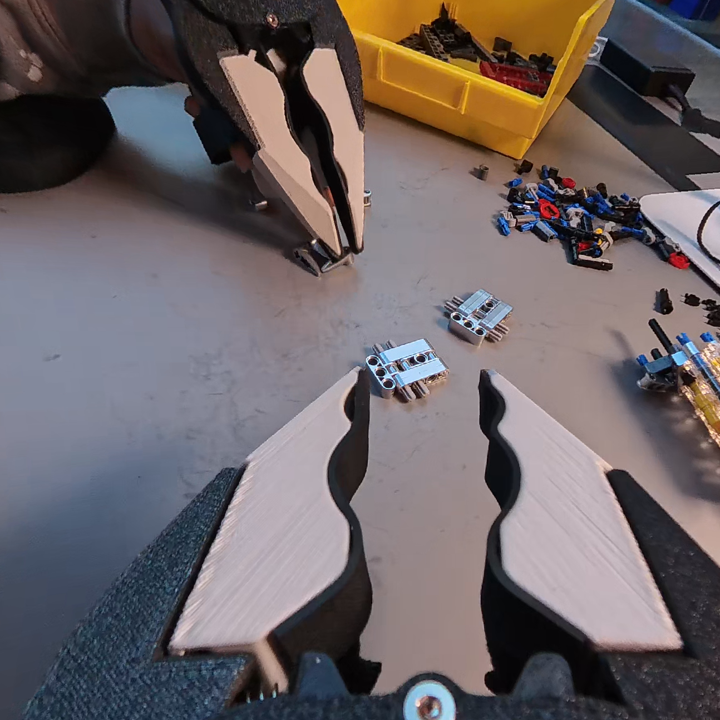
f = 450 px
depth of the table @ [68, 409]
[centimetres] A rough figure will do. 21
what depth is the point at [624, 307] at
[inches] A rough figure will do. 11
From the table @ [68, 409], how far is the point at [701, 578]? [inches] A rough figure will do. 9
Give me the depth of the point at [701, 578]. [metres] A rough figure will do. 0.06
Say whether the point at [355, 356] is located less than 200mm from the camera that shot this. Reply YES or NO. NO
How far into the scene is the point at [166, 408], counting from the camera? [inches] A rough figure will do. 9
